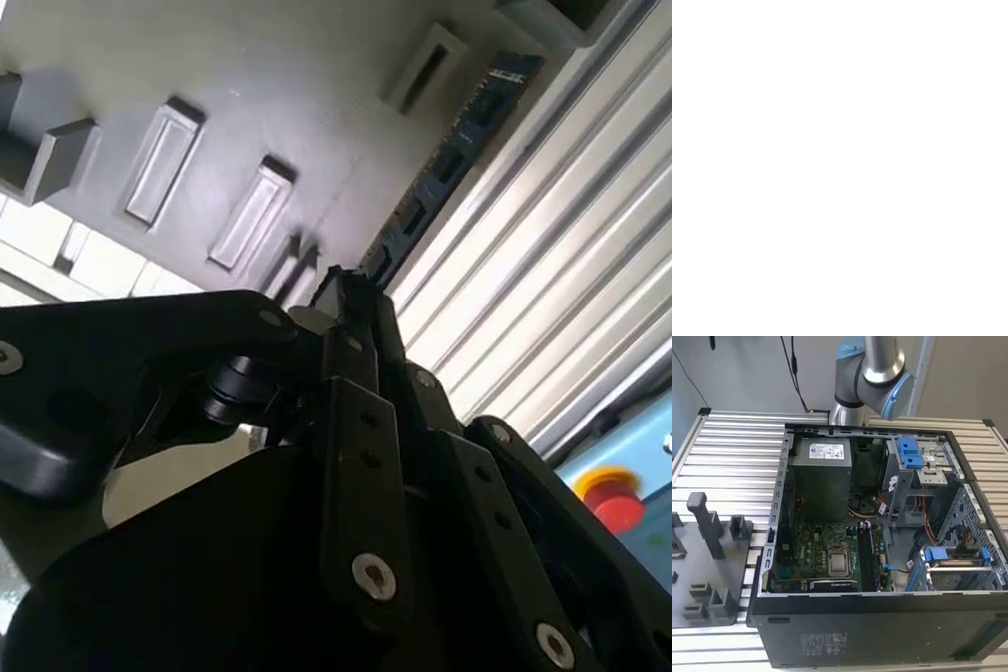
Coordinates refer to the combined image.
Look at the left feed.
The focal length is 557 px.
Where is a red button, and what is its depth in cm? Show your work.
Location: (613, 507)
Endpoints: (598, 483), (636, 524)
Size in the image = √((636 − 598)² + (524 − 483)²) = 56 px
True size ≈ 2.9 cm
Depth = focal length × true size ÷ size in the image = 557 × 2.9 ÷ 56 = 28.8 cm
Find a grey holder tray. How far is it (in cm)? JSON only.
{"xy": [242, 83], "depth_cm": 23.7}
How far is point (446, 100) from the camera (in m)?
0.241
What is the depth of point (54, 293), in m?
0.293
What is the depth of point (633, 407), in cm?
31.9
